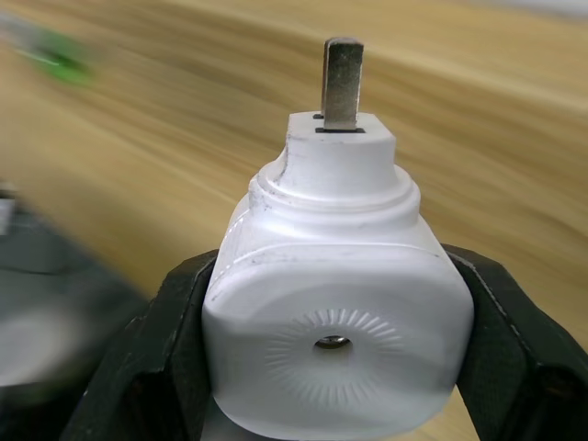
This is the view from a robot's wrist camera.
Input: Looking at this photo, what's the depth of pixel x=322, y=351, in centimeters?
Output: Approximately 7.6cm.
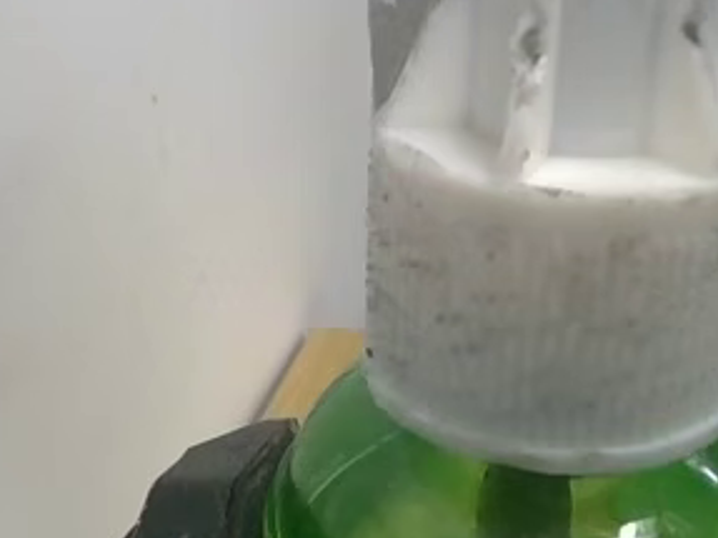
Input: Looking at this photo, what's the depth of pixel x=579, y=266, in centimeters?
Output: Approximately 5.7cm.
